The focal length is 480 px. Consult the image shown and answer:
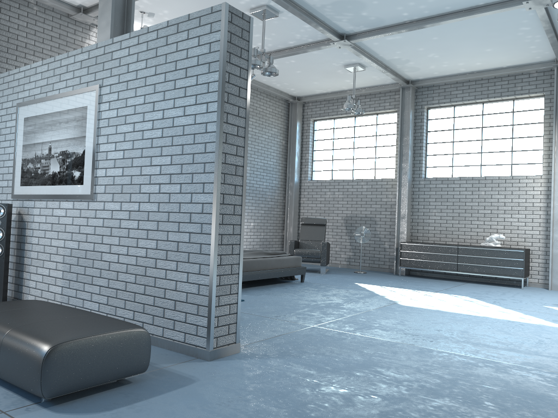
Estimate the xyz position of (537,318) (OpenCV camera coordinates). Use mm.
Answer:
(2950, 1249, 5525)

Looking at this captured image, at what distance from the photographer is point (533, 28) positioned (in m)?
7.16

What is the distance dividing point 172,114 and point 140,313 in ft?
5.14

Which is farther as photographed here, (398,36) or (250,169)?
(250,169)

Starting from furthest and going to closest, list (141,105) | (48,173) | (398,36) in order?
1. (398,36)
2. (48,173)
3. (141,105)

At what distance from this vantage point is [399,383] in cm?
300

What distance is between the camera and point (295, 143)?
11520mm

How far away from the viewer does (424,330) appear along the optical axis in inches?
182

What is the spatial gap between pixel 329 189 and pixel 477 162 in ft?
10.7

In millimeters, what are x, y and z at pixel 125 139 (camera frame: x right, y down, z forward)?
(-1267, -574, 3992)

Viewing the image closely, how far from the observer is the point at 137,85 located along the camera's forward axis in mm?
3932

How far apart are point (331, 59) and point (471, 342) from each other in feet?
20.1

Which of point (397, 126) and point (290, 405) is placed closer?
point (290, 405)

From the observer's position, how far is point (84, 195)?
4.28 metres

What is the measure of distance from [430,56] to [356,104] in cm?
157

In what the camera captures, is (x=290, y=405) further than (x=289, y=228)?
No

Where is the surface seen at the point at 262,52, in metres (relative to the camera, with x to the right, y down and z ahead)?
(-0.24, -2.24, 6.92)

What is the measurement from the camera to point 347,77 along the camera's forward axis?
989cm

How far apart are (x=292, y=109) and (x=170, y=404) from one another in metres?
9.86

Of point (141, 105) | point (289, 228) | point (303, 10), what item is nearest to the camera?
point (141, 105)

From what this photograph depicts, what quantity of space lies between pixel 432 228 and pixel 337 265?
2348 millimetres

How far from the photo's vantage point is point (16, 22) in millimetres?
6593

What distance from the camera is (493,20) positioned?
694 centimetres
